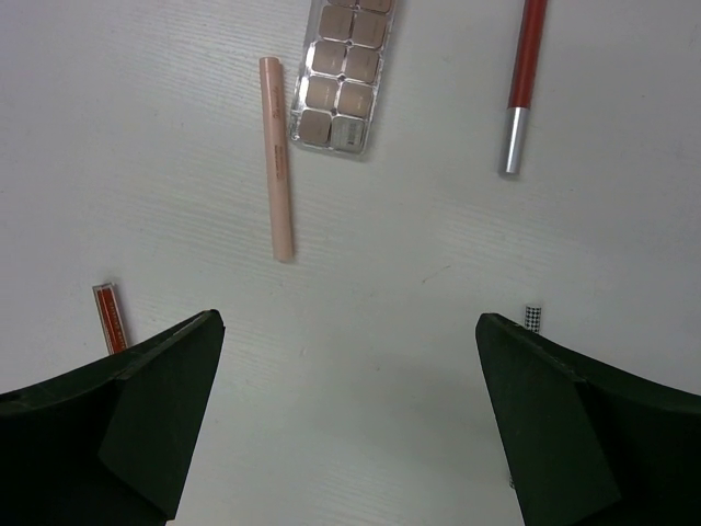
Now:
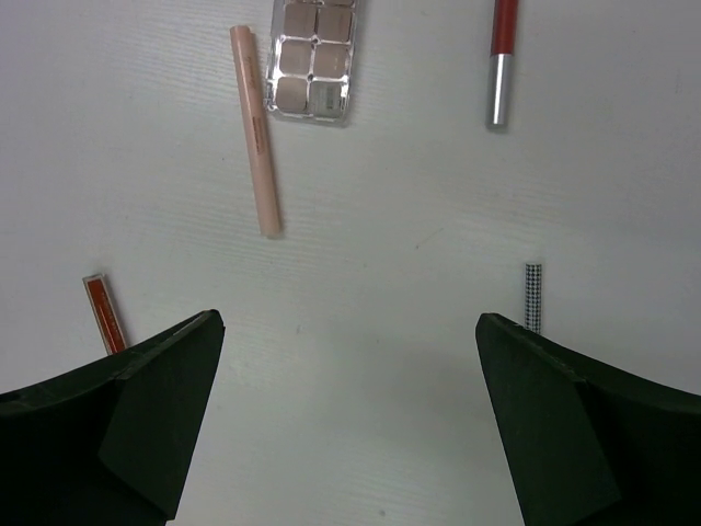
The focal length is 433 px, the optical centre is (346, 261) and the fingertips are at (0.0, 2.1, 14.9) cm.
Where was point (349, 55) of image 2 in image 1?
[373, 95]
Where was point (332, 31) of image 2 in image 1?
[359, 70]
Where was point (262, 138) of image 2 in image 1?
[282, 166]
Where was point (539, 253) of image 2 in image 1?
[540, 297]
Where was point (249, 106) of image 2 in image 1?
[271, 134]
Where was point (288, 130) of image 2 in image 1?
[308, 160]
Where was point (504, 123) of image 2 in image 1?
[516, 171]
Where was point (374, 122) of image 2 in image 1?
[392, 159]
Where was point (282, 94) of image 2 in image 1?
[305, 126]
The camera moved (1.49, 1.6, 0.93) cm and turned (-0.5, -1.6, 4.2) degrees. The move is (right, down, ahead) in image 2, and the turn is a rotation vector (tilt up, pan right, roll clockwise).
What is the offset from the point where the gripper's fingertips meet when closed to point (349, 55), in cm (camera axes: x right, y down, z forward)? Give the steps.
Same point in image 1: (373, 95)
Lens distortion: small
With the camera's turn undone = (373, 95) rotated by (0.5, 1.6, -4.2) degrees = (373, 88)
Parallax in y = 88 - 55 = 33 px
Pixels from centre = 88 - 261 = -173 px
Depth = (focal length · move down - pixels from centre · move ahead) / parallax = (433 · 1.6 - (-173) · 0.93) / 33 = (692.8 - (-160.89)) / 33 = 853.69 / 33 = 25.9 cm
Right of the camera = (x - centre x) · depth / focal length = (349 - 346) · 25.9 / 433 = 0.2 cm
Down from the camera = (y - centre y) · depth / focal length = (55 - 261) · 25.9 / 433 = -12.3 cm
Offset = (right, down, depth) - fingertips = (0.2, -12.3, 25.9) - (0.0, 2.1, 14.9) = (0.2, -14.4, 11.0) cm
Between the fingers? no
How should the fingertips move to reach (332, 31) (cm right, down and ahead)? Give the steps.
Same point in image 1: (359, 70)
Lens distortion: small
With the camera's turn undone = (359, 70) rotated by (0.5, 1.6, -4.2) degrees = (357, 64)
Parallax in y = 64 - 31 = 33 px
Pixels from centre = 64 - 261 = -197 px
Depth = (focal length · move down - pixels from centre · move ahead) / parallax = (433 · 1.6 - (-197) · 0.93) / 33 = (692.8 - (-183.21)) / 33 = 876.01 / 33 = 26.5 cm
Right of the camera = (x - centre x) · depth / focal length = (332 - 346) · 26.5 / 433 = -0.9 cm
Down from the camera = (y - centre y) · depth / focal length = (31 - 261) · 26.5 / 433 = -14.1 cm
Offset = (right, down, depth) - fingertips = (-0.9, -14.1, 26.5) - (0.0, 2.1, 14.9) = (-0.9, -16.2, 11.6) cm
Between the fingers? no
